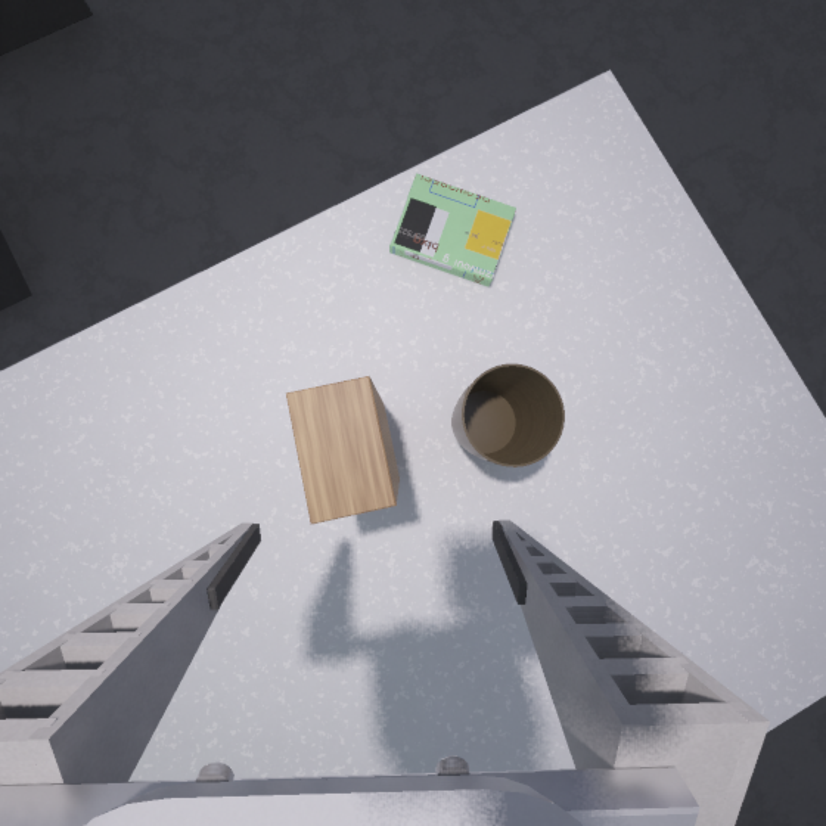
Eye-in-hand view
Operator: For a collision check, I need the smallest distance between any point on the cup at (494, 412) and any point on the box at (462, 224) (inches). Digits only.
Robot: 3.6
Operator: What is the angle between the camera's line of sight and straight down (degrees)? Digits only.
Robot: 5
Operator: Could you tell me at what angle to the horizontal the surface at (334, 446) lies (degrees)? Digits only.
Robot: 0
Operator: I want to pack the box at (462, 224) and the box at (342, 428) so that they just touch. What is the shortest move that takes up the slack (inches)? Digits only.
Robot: 5.1
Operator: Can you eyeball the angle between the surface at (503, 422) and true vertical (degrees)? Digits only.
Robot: 90
